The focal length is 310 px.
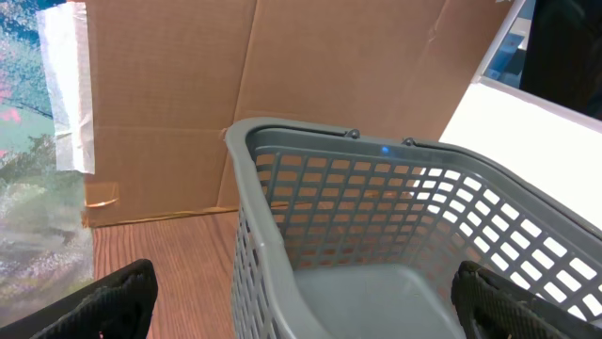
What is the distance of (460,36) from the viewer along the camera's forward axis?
0.623m

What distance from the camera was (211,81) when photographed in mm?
453

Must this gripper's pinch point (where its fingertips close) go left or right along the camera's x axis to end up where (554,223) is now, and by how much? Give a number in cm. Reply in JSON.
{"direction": "right", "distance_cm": 32.3}

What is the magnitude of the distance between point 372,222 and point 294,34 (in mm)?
316

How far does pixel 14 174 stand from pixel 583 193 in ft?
3.226

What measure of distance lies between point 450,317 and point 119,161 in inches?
22.63

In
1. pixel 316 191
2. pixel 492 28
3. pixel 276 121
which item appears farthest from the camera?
pixel 492 28

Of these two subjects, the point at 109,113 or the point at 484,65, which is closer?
the point at 109,113

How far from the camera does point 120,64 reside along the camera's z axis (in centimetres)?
39.1

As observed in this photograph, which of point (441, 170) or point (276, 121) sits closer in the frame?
point (276, 121)

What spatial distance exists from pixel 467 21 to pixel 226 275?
0.661 metres

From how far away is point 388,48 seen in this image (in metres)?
0.560

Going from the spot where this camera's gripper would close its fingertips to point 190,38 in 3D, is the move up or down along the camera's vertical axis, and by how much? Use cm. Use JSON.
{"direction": "up", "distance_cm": 21.0}

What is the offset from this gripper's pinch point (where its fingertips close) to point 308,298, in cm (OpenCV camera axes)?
(0.8, 16.1, 36.5)

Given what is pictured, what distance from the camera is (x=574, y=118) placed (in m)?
0.611

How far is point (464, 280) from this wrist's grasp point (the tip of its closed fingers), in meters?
0.049

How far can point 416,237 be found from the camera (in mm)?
544

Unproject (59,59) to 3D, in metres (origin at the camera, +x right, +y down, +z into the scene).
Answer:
(-0.302, -0.136, 0.375)

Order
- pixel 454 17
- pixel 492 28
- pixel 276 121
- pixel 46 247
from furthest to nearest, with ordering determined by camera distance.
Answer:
pixel 492 28 > pixel 454 17 > pixel 46 247 > pixel 276 121

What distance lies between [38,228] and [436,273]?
65.2 cm

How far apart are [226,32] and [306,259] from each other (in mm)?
354

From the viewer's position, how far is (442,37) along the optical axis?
0.602 meters

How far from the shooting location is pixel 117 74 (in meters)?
0.395

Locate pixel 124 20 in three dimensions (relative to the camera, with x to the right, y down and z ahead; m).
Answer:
(-0.217, -0.181, 0.366)

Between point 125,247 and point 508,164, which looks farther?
point 508,164

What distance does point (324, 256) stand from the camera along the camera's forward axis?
48.8cm

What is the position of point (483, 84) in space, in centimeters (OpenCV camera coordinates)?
(44.4, -21.0, 74.4)
